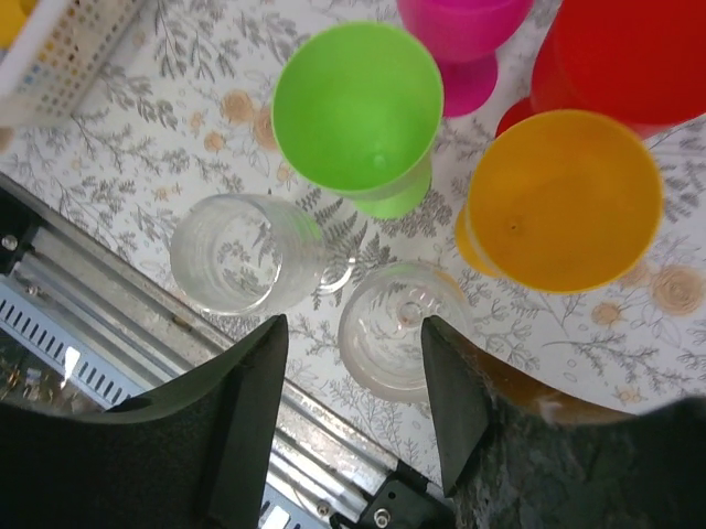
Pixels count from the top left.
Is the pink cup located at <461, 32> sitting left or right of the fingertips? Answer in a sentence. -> The side of the gripper that the pink cup located at <461, 32> is on is the right.
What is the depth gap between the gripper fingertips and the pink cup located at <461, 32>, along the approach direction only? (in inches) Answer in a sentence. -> The remaining forward travel before the fingers are even with the pink cup located at <461, 32> is 5.8 inches.
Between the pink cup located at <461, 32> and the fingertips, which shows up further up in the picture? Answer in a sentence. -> The pink cup located at <461, 32> is further up in the picture.
